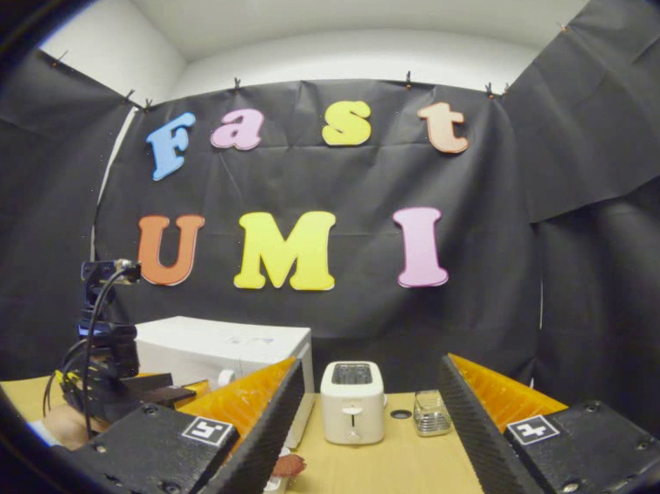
Depth estimate for the surface at (299, 165), please.
A) 106 centimetres B) 23 centimetres C) 11 centimetres D) 49 centimetres
A) 106 centimetres
Depth reading at the surface at (325, 291)?
A) 94 centimetres B) 174 centimetres
A) 94 centimetres
If you measured from the camera, how much farther would the surface at (332, 56) be than the surface at (506, 119)?
A) 18 centimetres B) 9 centimetres C) 35 centimetres
C) 35 centimetres
How far from the camera would you say the surface at (480, 344) is?
A) 23 centimetres B) 81 centimetres C) 12 centimetres D) 43 centimetres
B) 81 centimetres
